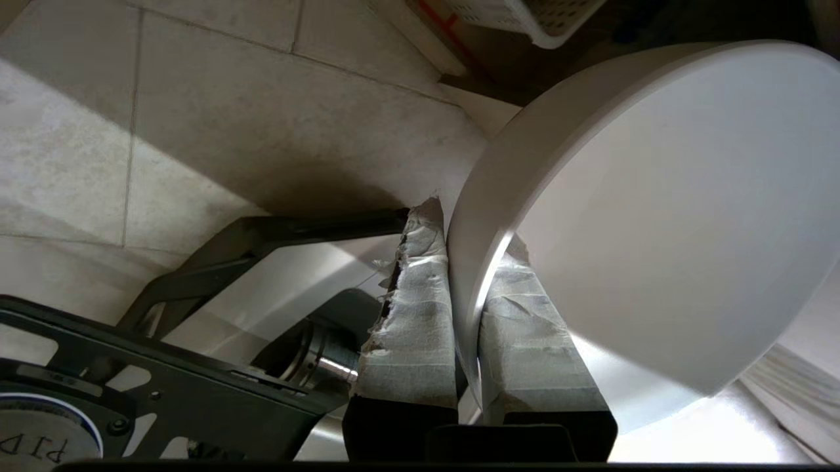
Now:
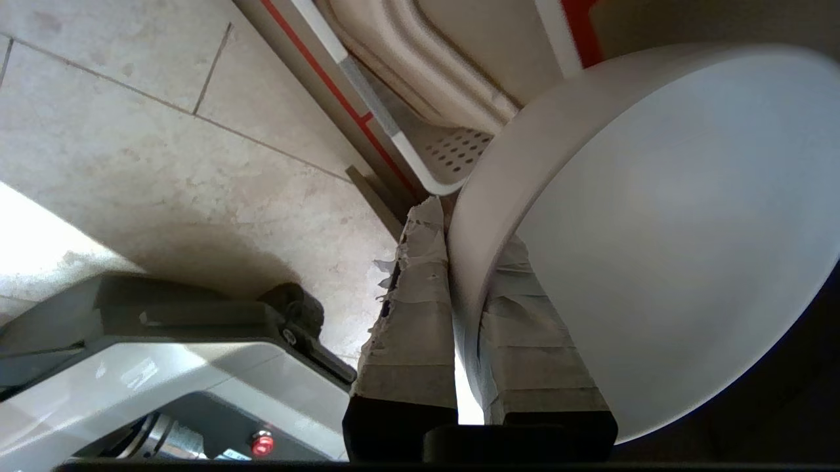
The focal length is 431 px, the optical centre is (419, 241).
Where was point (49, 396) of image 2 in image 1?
[233, 300]
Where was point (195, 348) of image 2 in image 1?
[341, 244]
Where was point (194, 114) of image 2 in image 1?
[292, 53]
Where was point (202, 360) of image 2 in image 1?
[349, 256]
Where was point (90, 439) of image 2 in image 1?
[270, 339]
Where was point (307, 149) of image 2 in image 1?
[394, 72]
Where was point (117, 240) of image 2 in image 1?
[246, 188]
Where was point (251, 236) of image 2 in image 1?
[356, 169]
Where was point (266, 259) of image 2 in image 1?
[372, 191]
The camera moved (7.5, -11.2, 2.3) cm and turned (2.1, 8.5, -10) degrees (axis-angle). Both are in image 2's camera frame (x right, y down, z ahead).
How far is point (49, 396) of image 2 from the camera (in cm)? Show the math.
Same point in image 1: (233, 300)
Lens distortion: small
With the camera's turn undone = (233, 300) rotated by (-2.1, -8.5, 10) degrees = (141, 280)
Parallax in y = 280 - 396 = -116 px
Pixels from centre = 280 - 241 = 39 px
Depth = (focal length * move down - pixels from centre * move ahead) / parallax = (431 * (-11.2) - 39 * 2.3) / (-116) = (-4827.2 - 89.7) / (-116) = -4916.9 / (-116) = 42.4 cm
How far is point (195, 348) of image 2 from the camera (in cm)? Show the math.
Same point in image 1: (341, 244)
Lens distortion: small
With the camera's turn undone = (341, 244) rotated by (-2.1, -8.5, 10) degrees = (272, 240)
Parallax in y = 240 - 348 = -108 px
Pixels from centre = 240 - 241 = -1 px
Depth = (focal length * move down - pixels from centre * move ahead) / parallax = (431 * (-11.2) - (-1) * 2.3) / (-108) = (-4827.2 - (-2.3)) / (-108) = -4824.9 / (-108) = 44.7 cm
